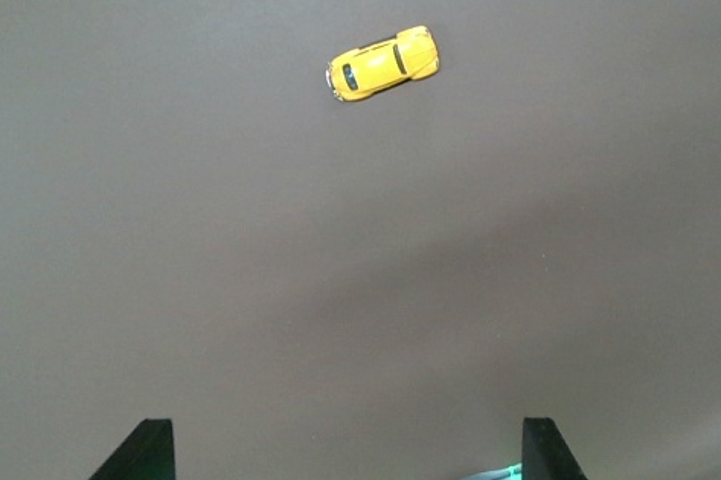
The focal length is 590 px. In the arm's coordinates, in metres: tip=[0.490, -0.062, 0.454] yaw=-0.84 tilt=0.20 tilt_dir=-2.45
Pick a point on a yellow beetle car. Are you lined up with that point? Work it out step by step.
Yellow beetle car: at (374, 67)
Going straight down, the gripper lands at: (379, 138)
Gap right in the picture ≈ -0.003 m
Gap up in the picture ≈ 0.072 m
Picture right, in the arm's axes = (cos(yaw), sin(yaw)) = (cos(-0.84), sin(-0.84)) = (0.667, -0.745)
Picture up, in the arm's axes = (-sin(yaw), cos(yaw)) = (0.745, 0.667)
Move = gap right * picture right + gap up * picture up = -0.003 * (0.667, -0.745) + 0.072 * (0.745, 0.667) = (0.052, 0.050) m
New position = tip + move = (0.490, -0.062) + (0.052, 0.050) = (0.542, -0.012) m
Distance to move = sqrt(0.052^2 + 0.050^2) = 0.072 m
Lined up (within 0.02 m)? 0.072 >= 0.02, so no
